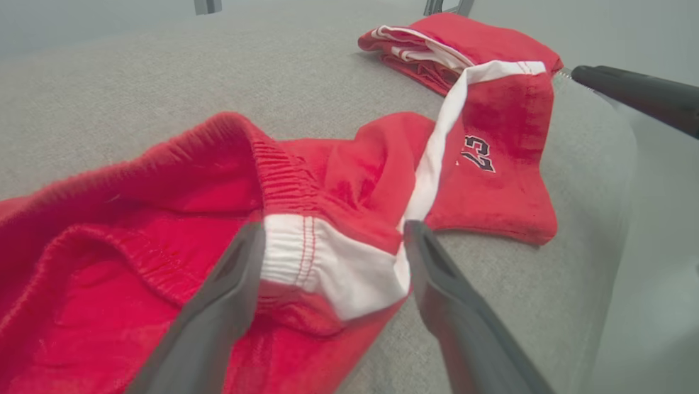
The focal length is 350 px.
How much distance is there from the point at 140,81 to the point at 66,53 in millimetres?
92

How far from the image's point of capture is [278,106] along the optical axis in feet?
0.857

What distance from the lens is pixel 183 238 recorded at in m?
0.159

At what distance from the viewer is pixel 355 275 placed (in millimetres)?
124

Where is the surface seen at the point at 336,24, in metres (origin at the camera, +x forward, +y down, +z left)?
(0.415, -0.204, 0.016)

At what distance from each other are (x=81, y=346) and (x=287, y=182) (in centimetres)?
9.7

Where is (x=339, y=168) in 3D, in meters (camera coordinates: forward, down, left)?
(0.166, -0.013, 0.005)

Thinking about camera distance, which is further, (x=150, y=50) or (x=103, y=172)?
(x=150, y=50)

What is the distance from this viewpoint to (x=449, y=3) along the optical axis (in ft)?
4.447

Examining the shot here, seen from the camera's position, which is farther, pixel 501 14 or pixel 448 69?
pixel 501 14

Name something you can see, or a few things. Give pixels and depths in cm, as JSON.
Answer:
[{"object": "shorts", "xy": [341, 176], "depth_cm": 16.1}, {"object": "waistband", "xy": [286, 250], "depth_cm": 11.6}]

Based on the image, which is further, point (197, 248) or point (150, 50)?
point (150, 50)

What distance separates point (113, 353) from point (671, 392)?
0.837m

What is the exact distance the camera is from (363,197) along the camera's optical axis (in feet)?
0.537

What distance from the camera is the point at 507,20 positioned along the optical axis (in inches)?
47.40

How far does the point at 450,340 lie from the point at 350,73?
0.287 meters

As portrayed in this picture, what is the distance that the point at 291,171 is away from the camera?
135 mm

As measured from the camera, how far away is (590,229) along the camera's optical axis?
0.266 m
